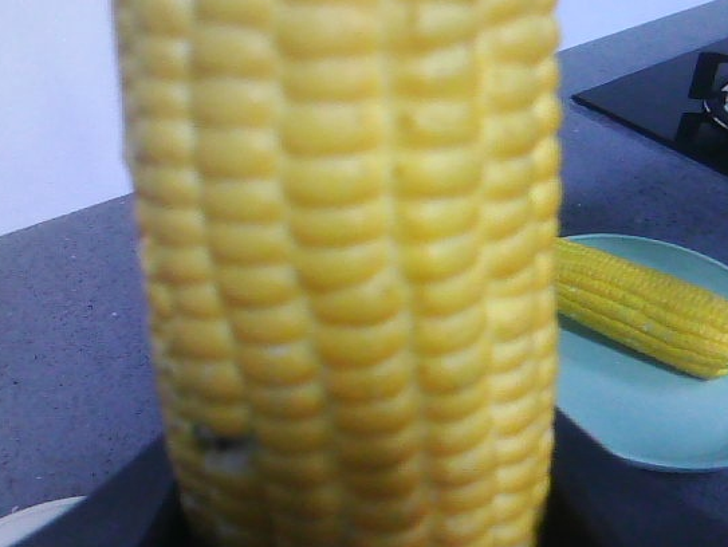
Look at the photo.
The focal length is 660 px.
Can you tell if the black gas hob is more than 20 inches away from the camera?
Yes.

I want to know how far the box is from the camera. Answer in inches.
I can't tell, because I don't see any box.

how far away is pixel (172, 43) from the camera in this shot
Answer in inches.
Roughly 2.4 inches.

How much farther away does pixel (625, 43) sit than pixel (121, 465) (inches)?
18.0 inches behind.

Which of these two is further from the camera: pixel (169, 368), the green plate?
It's the green plate.

